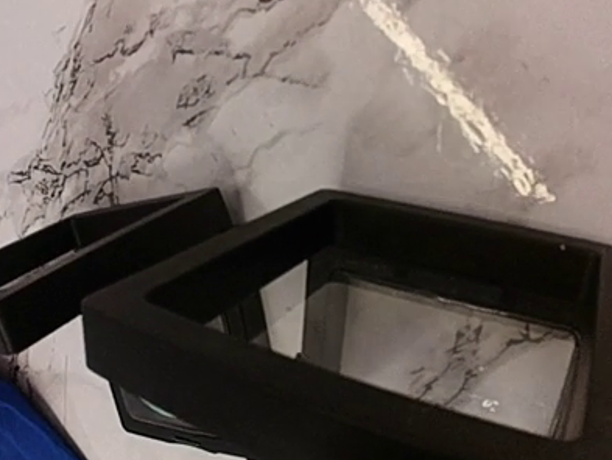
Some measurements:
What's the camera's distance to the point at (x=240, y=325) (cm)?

Approximately 13.9 centimeters

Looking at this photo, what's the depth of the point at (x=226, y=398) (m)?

Approximately 0.056 meters

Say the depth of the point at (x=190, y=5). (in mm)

Approximately 140 millimeters

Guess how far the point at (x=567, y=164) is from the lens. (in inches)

Approximately 3.9 inches

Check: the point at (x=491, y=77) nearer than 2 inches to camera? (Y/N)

N

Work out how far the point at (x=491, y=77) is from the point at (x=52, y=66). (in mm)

Approximately 155 millimeters

